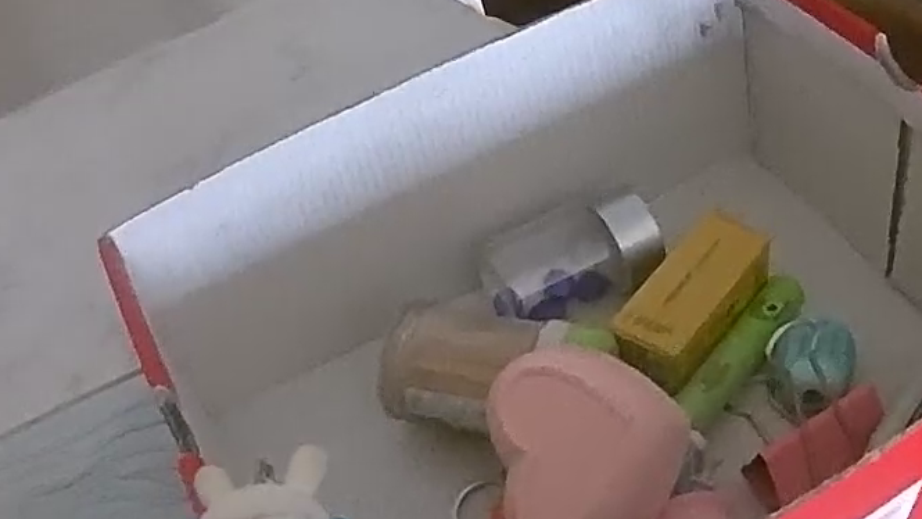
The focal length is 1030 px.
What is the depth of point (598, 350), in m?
0.31
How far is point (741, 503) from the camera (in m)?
0.31
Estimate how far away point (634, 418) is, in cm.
28.6
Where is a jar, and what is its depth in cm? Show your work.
Pixel: (577, 254)
Endpoints: (483, 288), (659, 228)
Size in pixels = √((659 − 483)² + (288 − 228)²) = 186 px
Physical size ≈ 7.0 cm
Depth = focal length × physical size ÷ size in pixels = 1030 × 7.0 ÷ 186 = 38.8 cm
